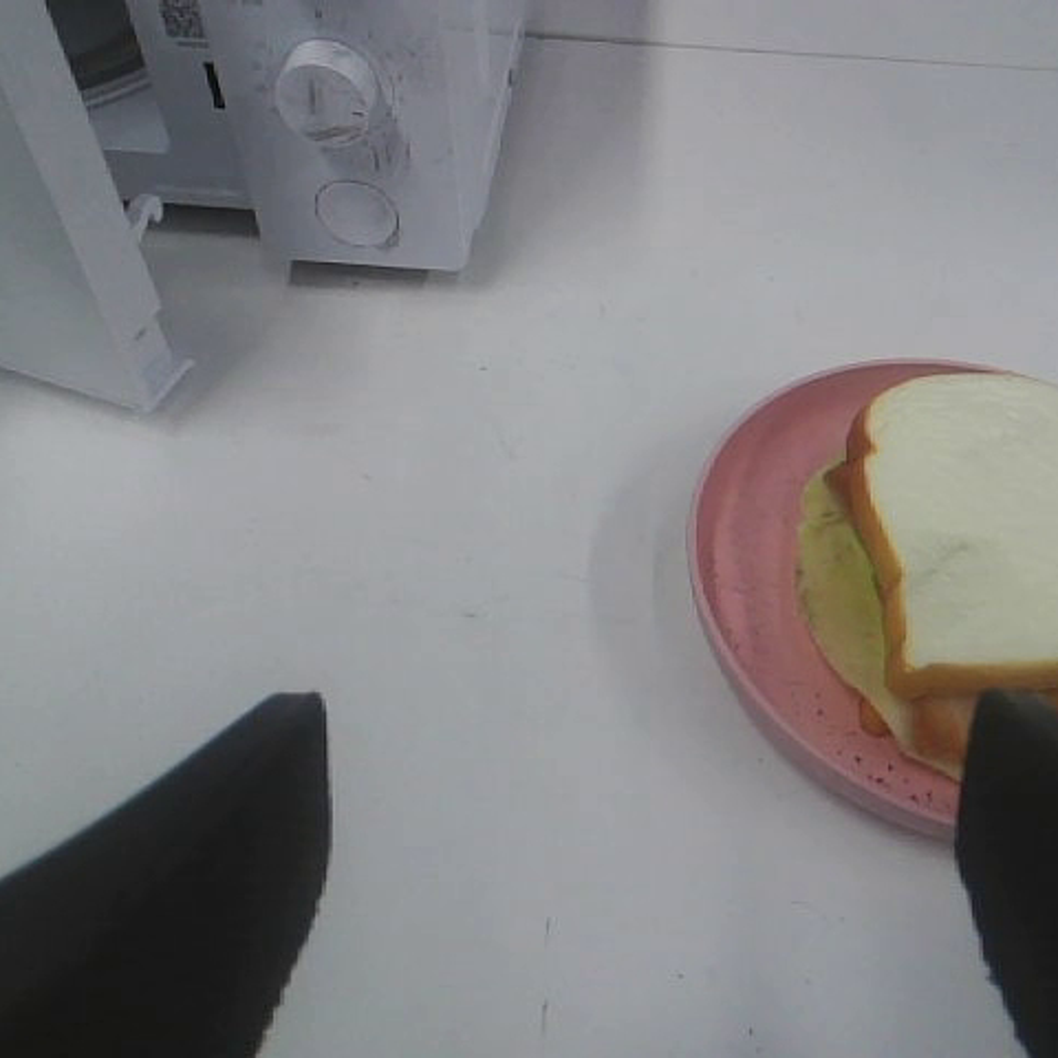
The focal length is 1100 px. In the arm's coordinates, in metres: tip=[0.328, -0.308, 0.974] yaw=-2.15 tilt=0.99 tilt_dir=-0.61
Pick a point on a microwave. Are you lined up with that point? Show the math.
Microwave: at (344, 120)
Where the gripper would land if lowered vertically: below the picture
Offset right in the picture ≈ -0.107 m
Offset up in the picture ≈ 0.329 m
Picture right, in the arm's axes = (cos(yaw), sin(yaw)) = (cos(-2.15), sin(-2.15)) = (-0.547, -0.837)
Picture up, in the arm's axes = (-sin(yaw), cos(yaw)) = (0.837, -0.547)
Move = offset right × picture right + offset up × picture up = -0.107 × (-0.547, -0.837) + 0.329 × (0.837, -0.547) = (0.334, -0.090) m
Target = tip + move = (0.328, -0.308) + (0.334, -0.090) = (0.662, -0.398) m
Length of the move = √(0.334² + (-0.090)²) = 0.346 m
Lined up (within 0.02 m)? 0.346 ≥ 0.02, so no
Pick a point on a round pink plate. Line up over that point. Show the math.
Round pink plate: at (790, 435)
Where the gripper would land if lowered vertically: below the picture
Offset right in the picture ≈ 0.076 m
Offset up in the picture ≈ 0.241 m
Picture right, in the arm's axes = (cos(yaw), sin(yaw)) = (cos(-2.15), sin(-2.15)) = (-0.547, -0.837)
Picture up, in the arm's axes = (-sin(yaw), cos(yaw)) = (0.837, -0.547)
Move = offset right × picture right + offset up × picture up = 0.076 × (-0.547, -0.837) + 0.241 × (0.837, -0.547) = (0.160, -0.195) m
Target = tip + move = (0.328, -0.308) + (0.160, -0.195) = (0.488, -0.503) m
Length of the move = √(0.160² + (-0.195)²) = 0.252 m
Lined up before moving (within 0.02 m)? 0.252 ≥ 0.02, so no
